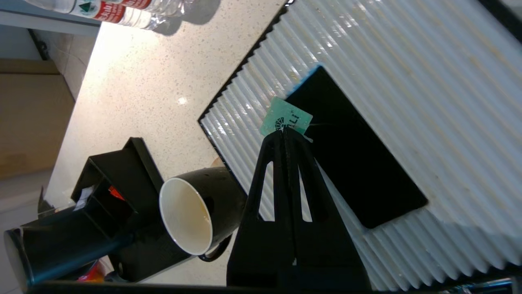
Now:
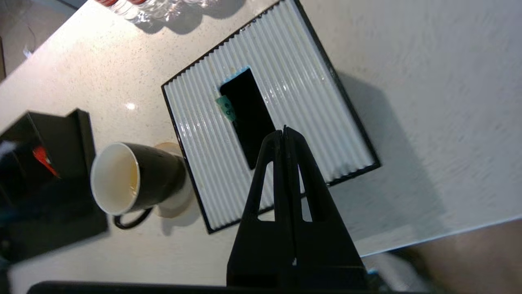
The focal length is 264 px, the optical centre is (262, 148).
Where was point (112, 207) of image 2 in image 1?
[194, 247]
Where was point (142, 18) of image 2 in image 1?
[158, 20]
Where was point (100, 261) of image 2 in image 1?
[199, 278]
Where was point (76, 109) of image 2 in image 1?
[130, 138]
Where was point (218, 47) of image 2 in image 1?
[259, 44]
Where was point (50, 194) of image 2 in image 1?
[136, 225]
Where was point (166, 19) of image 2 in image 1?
[182, 12]
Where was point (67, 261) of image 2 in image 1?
[172, 278]
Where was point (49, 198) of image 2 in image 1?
[137, 227]
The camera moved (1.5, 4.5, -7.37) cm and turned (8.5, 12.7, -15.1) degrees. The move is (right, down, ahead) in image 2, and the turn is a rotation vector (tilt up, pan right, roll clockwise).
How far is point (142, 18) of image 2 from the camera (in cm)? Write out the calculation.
In image 1: (158, 20)
Lens distortion: small
Without the rotation = (158, 20) rotated by (-8.5, -12.7, 15.1) degrees = (129, 24)
Parallax in x = 129 - 142 = -13 px
Pixels from centre = 129 - 262 = -133 px
Depth = (focal length · move right - pixels from centre · move ahead) / parallax = (264 · 1.5 - (-133) · (-7.37)) / (-13) = (396 - 980.21) / (-13) = -584.21 / (-13) = 44.9 cm
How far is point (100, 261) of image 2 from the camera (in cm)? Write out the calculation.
In image 1: (199, 278)
Lens distortion: small
Without the rotation = (199, 278) rotated by (-8.5, -12.7, 15.1) degrees = (78, 313)
Parallax in y = 313 - 261 = 52 px
Pixels from centre = 313 - 148 = 165 px
Depth = (focal length · move down - pixels from centre · move ahead) / parallax = (264 · 4.5 - 165 · (-7.37)) / 52 = (1188 - (-1216.05)) / 52 = 2404.05 / 52 = 46.2 cm
